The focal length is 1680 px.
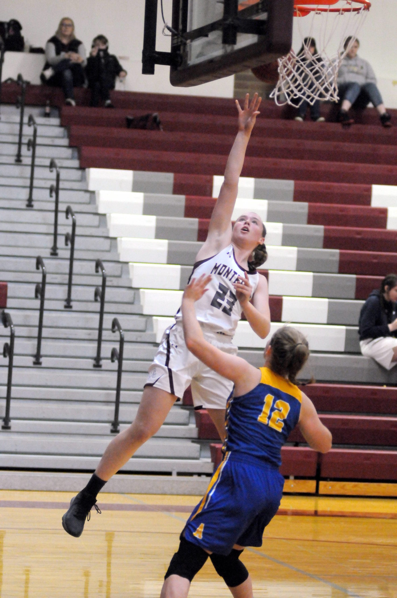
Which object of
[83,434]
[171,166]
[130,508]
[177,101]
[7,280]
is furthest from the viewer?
[177,101]

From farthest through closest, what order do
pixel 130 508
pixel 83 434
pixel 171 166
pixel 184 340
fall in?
pixel 171 166, pixel 83 434, pixel 130 508, pixel 184 340

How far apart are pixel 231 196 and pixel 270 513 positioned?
2.23m

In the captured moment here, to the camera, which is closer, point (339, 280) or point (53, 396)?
point (53, 396)

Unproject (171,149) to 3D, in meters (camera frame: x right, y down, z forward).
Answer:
(-0.29, -1.66, 18.66)

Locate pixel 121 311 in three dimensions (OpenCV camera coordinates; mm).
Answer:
(-700, 118, 15242)

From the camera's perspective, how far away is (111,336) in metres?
14.8

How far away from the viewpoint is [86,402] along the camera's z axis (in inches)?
532

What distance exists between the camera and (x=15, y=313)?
47.5 ft

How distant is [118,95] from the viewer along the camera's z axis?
21.3 m

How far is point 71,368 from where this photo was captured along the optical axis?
14008 mm

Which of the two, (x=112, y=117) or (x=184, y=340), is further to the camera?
(x=112, y=117)

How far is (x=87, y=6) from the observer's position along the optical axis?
22.3 meters

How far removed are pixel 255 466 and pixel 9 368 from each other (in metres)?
6.68

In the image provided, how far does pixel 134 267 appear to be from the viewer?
51.5 ft

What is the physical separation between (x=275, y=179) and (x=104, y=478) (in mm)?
11168

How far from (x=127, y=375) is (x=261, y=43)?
7.92 meters

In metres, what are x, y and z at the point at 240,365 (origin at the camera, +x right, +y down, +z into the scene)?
(0.14, 0.23, 5.73)

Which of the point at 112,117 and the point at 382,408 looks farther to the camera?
the point at 112,117

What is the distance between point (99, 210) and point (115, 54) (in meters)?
5.83

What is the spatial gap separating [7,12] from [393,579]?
15181 mm

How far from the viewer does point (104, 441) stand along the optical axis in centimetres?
1255

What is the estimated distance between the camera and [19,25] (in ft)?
69.5
